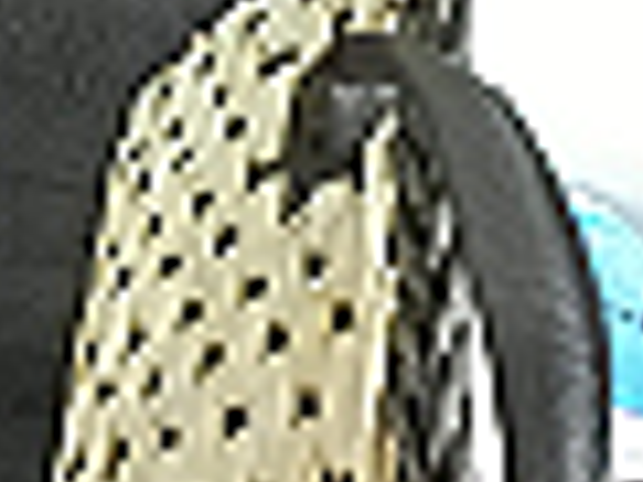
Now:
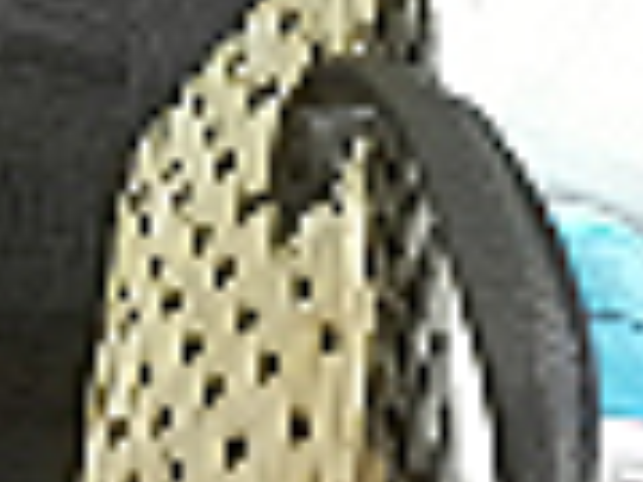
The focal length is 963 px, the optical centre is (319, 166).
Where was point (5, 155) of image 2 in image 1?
[71, 1]
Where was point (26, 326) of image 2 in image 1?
[78, 174]
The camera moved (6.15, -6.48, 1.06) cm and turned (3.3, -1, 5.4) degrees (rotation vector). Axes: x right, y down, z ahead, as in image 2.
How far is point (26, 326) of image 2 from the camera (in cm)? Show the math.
Same point in image 1: (78, 174)
Lens distortion: small
Without the rotation = (78, 174) rotated by (-3.3, 1, -5.4) degrees = (100, 251)
Disparity in y = 251 - 326 = -75 px
Pixels from centre = 251 - 166 = 85 px
Depth = (focal length × move down - pixels from centre × move ahead) / disparity = (963 × (-6.48) - 85 × 1.06) / (-75) = (-6240.24 - 90.1) / (-75) = -6330.34 / (-75) = 84.4 cm
